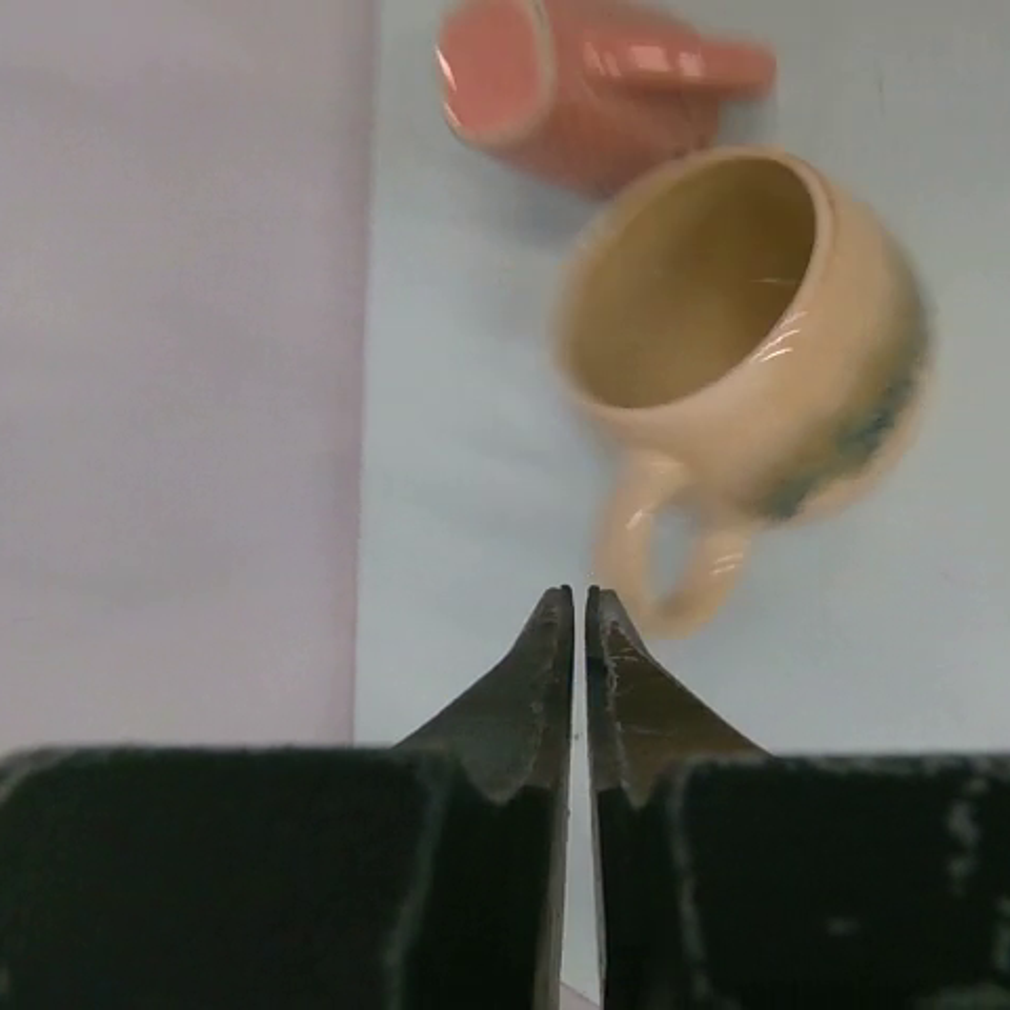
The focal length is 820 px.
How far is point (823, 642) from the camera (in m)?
0.319
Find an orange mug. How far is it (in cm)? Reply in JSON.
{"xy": [586, 93], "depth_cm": 23.5}
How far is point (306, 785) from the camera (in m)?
0.035
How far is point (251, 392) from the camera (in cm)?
38.3
